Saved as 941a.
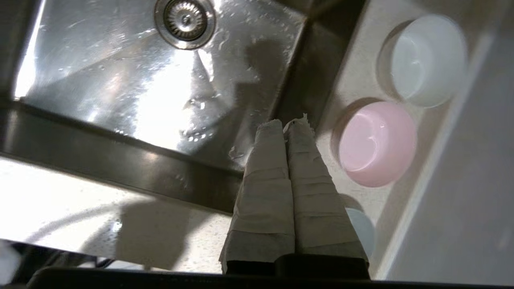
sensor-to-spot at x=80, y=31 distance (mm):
476
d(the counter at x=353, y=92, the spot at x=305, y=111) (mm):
84
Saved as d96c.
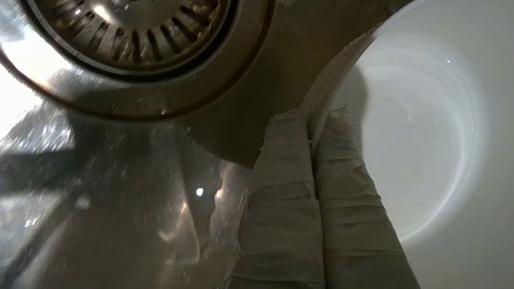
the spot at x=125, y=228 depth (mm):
182
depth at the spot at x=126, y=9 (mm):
155
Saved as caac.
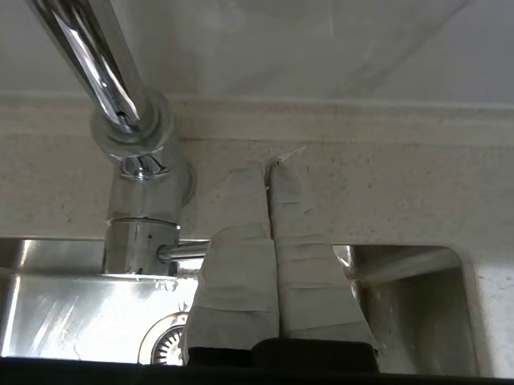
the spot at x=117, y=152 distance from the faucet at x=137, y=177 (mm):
22
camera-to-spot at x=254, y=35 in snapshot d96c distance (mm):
176
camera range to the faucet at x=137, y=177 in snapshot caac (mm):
203
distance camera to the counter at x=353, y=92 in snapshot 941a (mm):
379
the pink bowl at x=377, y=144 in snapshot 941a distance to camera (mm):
398
